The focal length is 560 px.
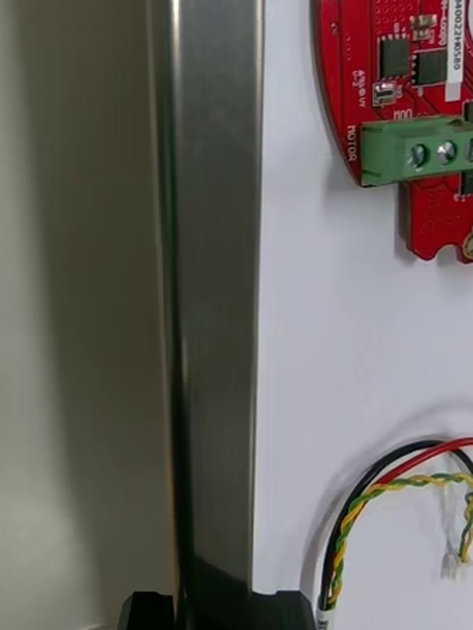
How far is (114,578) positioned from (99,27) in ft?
0.356

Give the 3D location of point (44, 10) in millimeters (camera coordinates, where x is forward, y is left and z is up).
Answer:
(83, 28, 45)

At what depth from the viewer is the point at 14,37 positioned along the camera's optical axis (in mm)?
82

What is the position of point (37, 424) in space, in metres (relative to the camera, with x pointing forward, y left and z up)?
(0.100, 0.036, -0.020)

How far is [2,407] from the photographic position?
0.096m

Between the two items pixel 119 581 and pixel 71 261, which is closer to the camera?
pixel 71 261

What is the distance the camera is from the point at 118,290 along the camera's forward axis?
0.332 ft

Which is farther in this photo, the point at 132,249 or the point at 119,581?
the point at 119,581

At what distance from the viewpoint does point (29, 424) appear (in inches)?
3.89

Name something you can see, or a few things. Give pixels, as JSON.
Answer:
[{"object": "circuit board", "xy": [458, 54]}]

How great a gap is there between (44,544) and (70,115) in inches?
3.22

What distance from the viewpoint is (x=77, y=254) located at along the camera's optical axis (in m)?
0.096

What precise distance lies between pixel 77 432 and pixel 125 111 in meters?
0.059

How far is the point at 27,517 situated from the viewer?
4.18 inches

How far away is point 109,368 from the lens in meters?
0.105

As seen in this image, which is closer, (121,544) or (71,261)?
(71,261)

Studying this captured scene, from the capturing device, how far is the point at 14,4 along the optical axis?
0.081m

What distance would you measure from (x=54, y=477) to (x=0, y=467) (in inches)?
0.44
